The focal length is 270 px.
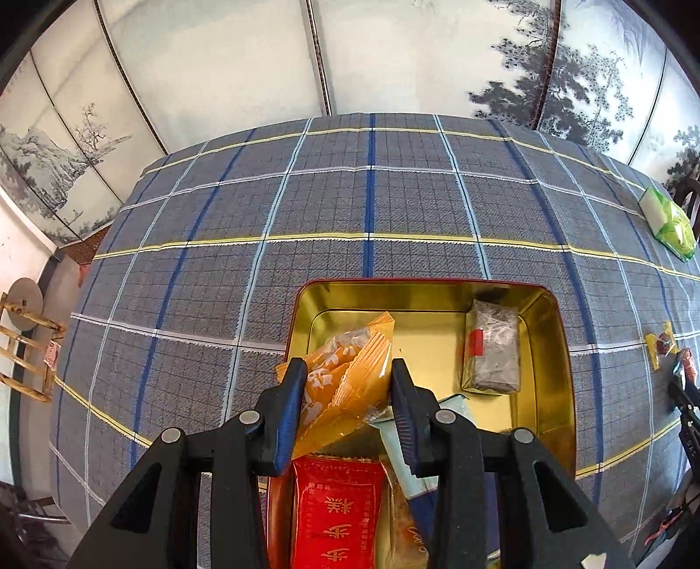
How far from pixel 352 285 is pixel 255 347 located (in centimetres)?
9.5

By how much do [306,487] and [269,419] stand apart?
0.330ft

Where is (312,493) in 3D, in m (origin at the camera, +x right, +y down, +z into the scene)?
(-0.022, 0.122, 0.134)

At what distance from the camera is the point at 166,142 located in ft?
1.760

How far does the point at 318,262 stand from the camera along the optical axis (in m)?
0.233

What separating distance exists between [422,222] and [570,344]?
0.179 metres

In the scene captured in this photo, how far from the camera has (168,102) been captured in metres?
0.427

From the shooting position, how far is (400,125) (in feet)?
1.113

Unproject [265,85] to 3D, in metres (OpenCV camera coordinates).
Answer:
(-0.182, -0.467, 0.435)

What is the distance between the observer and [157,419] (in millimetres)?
177

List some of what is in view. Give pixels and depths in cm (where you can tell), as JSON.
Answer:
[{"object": "pale blue packet", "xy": [398, 454]}, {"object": "bamboo rack", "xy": [26, 342]}, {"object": "gold-lined tin", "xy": [551, 350], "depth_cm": 14.1}, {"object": "red packet", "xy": [337, 508], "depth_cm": 12.9}, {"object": "orange snack packet", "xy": [346, 377], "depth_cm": 9.9}, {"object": "grey clear-wrapped block", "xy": [492, 350]}]

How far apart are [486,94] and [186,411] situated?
2.346 feet

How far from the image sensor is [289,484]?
138mm

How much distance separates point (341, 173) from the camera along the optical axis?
11.39 inches

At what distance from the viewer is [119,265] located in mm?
277

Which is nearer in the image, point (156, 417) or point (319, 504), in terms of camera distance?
point (319, 504)

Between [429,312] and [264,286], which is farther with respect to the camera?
[264,286]

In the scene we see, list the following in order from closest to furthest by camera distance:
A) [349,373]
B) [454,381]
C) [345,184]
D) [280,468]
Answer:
[280,468]
[349,373]
[454,381]
[345,184]
